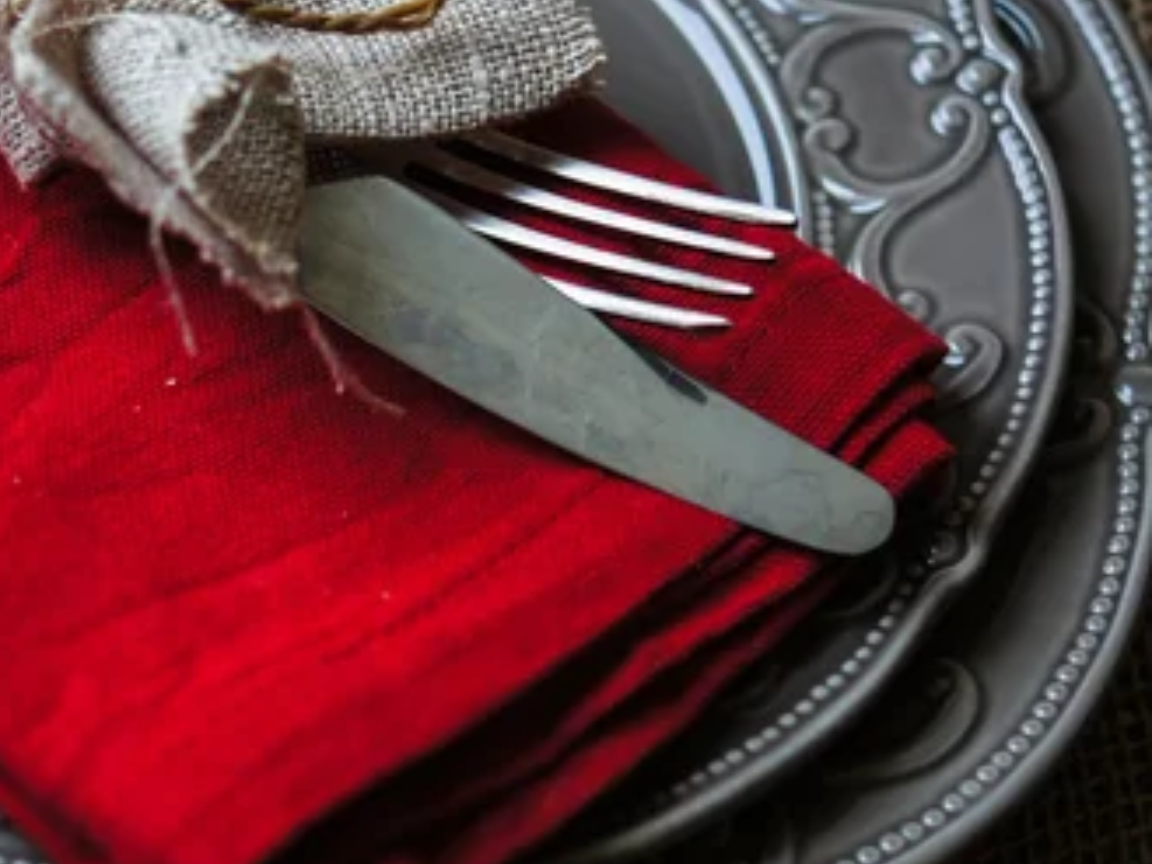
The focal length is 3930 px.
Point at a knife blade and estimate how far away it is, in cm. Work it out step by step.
Location: (568, 372)
Opposite edges: (302, 225), (884, 540)
Size in the image = √((884 - 302)² + (540 - 225)²) = 662 px
Physical size ≈ 9.6 cm
Depth = focal length · physical size / size in the image = 3930 · 9.6 / 662 = 57.0 cm
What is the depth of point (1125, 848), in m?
0.612
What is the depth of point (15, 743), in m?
0.539
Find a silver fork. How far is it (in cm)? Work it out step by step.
Location: (558, 197)
Opposite edges: (400, 159), (751, 285)
Size in the image = √((751 - 400)² + (285 - 159)²) = 373 px
Physical size ≈ 5.6 cm
Depth = focal length · physical size / size in the image = 3930 · 5.6 / 373 = 59.0 cm
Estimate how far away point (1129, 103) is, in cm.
64.5
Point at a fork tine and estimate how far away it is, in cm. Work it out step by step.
Location: (572, 204)
Opposite edges: (407, 162), (768, 260)
Size in the image = √((768 - 407)² + (260 - 162)²) = 374 px
Physical size ≈ 5.6 cm
Depth = focal length · physical size / size in the image = 3930 · 5.6 / 374 = 58.8 cm
